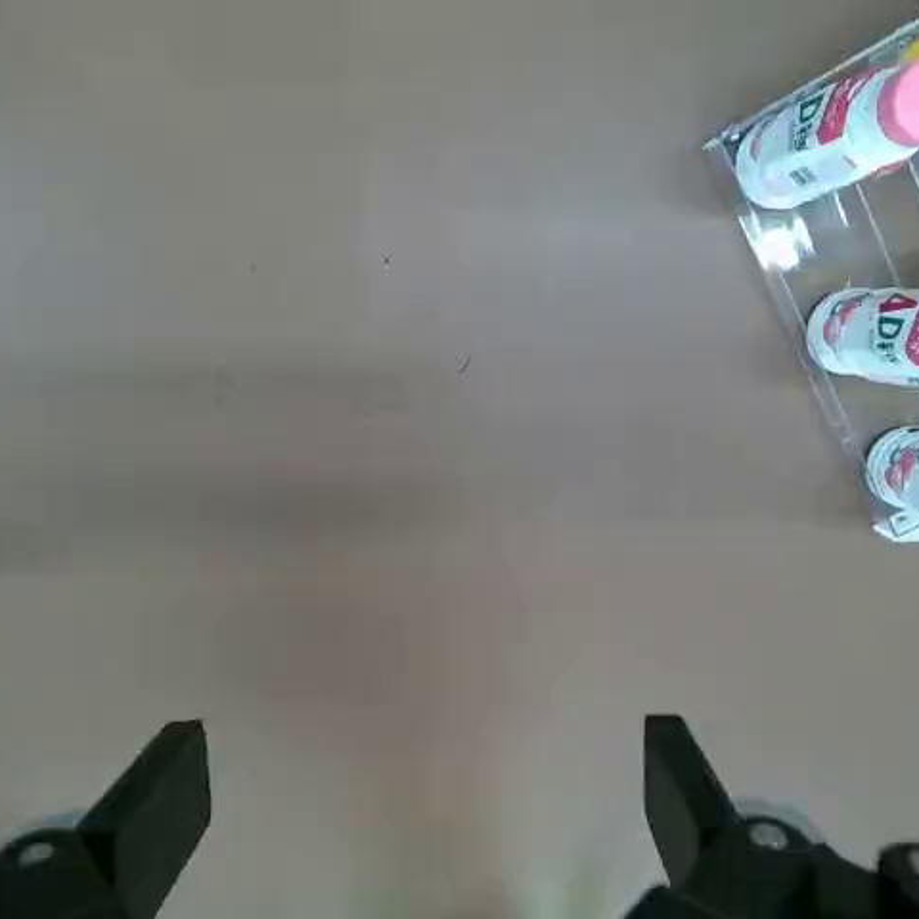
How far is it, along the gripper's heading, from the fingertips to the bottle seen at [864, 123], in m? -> 0.256
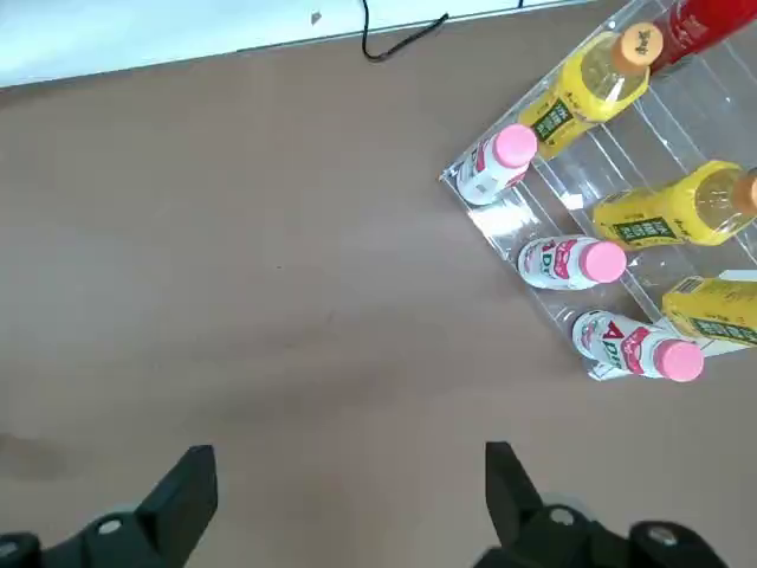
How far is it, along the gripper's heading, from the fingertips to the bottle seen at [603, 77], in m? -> 0.219
